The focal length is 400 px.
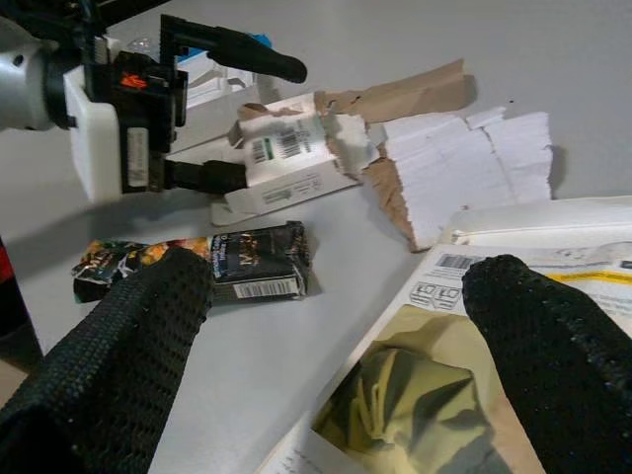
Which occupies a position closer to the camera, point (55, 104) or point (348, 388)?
point (348, 388)

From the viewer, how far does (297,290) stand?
0.199 metres

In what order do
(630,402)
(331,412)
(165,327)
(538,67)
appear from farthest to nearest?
(538,67) > (331,412) > (165,327) > (630,402)

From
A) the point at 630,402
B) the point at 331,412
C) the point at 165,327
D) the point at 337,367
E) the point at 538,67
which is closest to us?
the point at 630,402

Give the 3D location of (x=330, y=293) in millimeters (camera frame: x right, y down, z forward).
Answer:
(8, 30, 199)

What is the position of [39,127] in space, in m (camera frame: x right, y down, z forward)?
(-0.154, -0.059, 0.225)

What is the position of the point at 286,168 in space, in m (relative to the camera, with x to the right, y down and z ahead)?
(-0.017, -0.041, 0.251)

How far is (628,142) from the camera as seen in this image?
20.5 cm

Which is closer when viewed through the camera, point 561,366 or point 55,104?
point 561,366

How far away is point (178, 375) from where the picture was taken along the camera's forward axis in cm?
8.2

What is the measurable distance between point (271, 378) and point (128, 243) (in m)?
0.115

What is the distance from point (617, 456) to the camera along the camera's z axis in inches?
2.24

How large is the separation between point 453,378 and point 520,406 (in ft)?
0.142

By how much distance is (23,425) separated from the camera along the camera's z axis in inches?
1.97

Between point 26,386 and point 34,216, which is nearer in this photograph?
point 26,386

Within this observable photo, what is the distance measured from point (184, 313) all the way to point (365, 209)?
0.160 metres

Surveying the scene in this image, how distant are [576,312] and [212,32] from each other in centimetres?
22.1

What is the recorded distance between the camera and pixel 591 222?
0.165m

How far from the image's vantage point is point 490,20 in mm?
365

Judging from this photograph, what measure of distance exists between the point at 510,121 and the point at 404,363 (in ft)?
0.581

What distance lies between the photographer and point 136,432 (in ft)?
0.216

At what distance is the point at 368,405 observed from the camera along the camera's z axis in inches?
5.04

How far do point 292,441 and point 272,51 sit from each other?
0.201m
